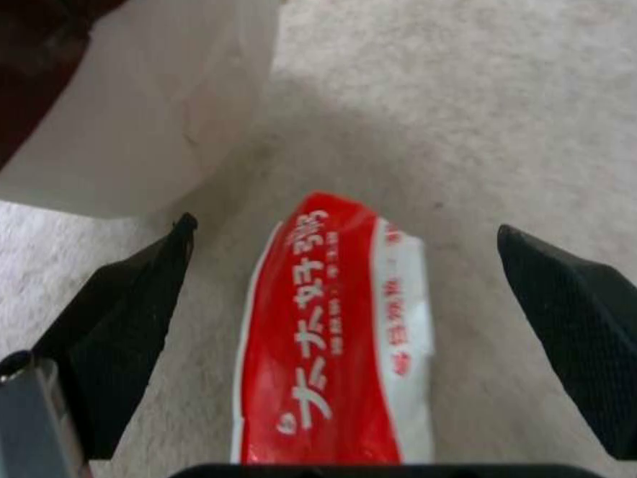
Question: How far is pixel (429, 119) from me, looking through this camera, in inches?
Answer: The camera sees pixel (429, 119) at a depth of 10.1 in.

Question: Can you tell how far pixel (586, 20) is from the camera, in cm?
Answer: The depth of pixel (586, 20) is 28.4 cm.

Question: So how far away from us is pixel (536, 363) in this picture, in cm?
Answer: Pixel (536, 363) sits 19.0 cm from the camera.

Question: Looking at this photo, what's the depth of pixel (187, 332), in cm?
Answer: The camera sees pixel (187, 332) at a depth of 22.8 cm.

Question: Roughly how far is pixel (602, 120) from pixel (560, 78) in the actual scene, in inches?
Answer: Pixel (560, 78) lies at a distance from pixel (602, 120) of about 1.5 in.

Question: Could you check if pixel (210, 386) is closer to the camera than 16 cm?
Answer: no

